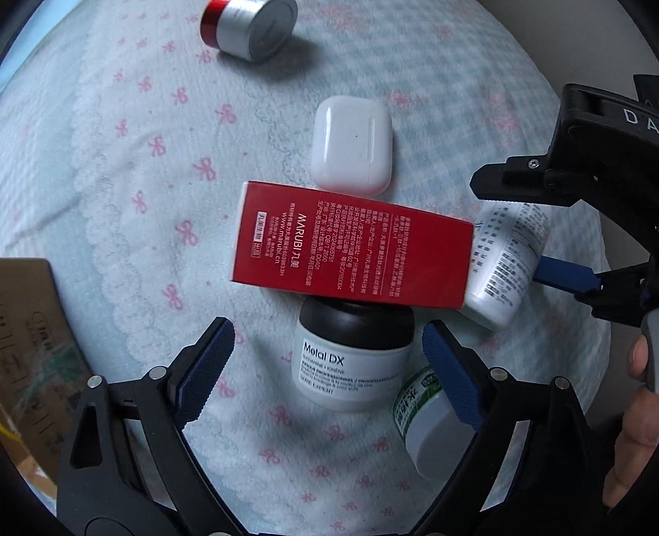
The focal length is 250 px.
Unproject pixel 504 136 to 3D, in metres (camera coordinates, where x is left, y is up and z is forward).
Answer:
(-0.129, 0.086, 0.141)

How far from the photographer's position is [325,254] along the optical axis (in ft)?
0.30

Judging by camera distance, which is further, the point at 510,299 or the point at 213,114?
the point at 213,114

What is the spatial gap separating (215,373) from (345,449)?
106 millimetres

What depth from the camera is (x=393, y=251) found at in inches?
3.69

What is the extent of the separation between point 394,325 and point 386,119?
0.10 m

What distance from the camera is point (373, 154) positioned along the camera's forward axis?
11.6 cm

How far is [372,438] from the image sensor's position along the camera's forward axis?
0.13 metres

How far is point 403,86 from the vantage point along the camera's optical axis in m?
0.13

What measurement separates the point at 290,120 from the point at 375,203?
0.245 ft

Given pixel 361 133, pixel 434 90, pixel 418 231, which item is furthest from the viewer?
pixel 434 90

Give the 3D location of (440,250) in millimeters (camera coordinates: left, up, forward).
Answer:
(-45, 1, 96)

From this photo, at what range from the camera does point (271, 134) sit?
0.408 feet

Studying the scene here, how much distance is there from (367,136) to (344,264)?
6.8cm

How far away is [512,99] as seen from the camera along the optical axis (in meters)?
0.14

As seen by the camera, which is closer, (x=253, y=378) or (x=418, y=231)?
(x=418, y=231)

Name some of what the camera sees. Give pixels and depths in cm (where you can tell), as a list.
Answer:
- bow-patterned cloth (144,185): 11.4 cm
- white Motal DX jar (350,363): 8.8 cm
- cardboard box (32,351)
- white earbud case (352,144): 11.5 cm
- green-labelled jar (433,424): 9.0 cm
- white pill bottle (506,264): 9.9 cm

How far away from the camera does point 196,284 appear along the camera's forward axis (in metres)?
0.12
